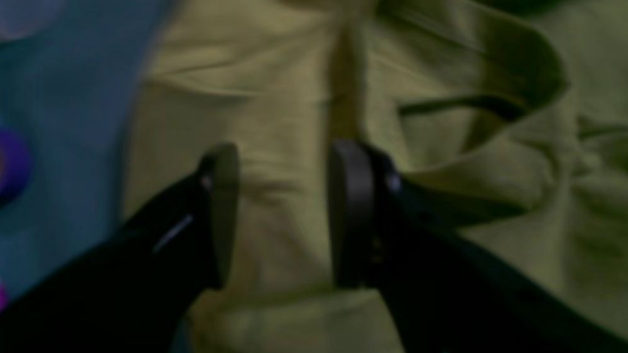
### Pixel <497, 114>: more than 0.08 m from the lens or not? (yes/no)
yes

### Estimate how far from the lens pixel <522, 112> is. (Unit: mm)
approx. 182 mm

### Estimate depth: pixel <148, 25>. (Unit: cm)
approx. 22.6 cm

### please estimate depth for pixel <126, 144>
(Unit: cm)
approx. 22.4 cm

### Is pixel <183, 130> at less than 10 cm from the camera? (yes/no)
no

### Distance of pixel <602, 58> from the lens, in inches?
approx. 7.1 in

